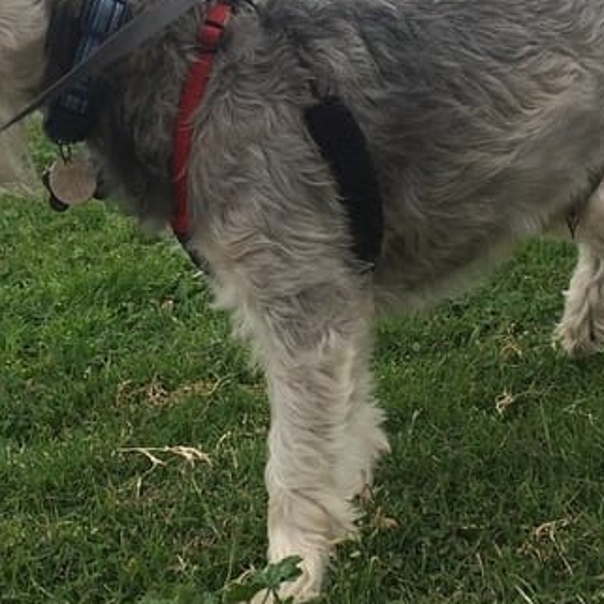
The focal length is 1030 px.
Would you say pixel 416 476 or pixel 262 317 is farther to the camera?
pixel 416 476

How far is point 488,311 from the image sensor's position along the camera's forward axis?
4.81m

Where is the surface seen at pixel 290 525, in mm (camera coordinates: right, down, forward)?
(-36, 638, 3013)

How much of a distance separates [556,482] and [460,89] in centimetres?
128

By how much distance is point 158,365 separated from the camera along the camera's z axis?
14.1 feet

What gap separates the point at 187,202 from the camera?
296cm

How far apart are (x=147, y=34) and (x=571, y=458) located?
76.4 inches

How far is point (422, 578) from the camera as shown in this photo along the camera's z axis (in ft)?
9.78

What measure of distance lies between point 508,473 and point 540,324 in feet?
4.54

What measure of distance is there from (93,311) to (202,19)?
228cm

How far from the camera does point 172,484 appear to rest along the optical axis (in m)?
3.49

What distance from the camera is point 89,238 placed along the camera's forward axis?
613cm

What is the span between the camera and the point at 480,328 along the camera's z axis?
4.66m

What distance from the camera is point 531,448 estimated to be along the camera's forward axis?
360cm

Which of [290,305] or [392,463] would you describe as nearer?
[290,305]

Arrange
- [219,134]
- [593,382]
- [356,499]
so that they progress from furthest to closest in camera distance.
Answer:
1. [593,382]
2. [356,499]
3. [219,134]

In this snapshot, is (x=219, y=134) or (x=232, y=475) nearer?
(x=219, y=134)

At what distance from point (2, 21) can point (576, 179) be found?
81.2 inches

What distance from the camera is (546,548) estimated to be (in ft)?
10.0

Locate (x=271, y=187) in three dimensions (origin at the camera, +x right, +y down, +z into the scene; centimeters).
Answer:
(-9, -33, 293)

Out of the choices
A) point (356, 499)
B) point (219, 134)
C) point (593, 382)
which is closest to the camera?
point (219, 134)

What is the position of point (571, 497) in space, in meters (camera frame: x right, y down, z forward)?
(0.82, 0.59, 3.31)

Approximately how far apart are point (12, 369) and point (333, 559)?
1.86m
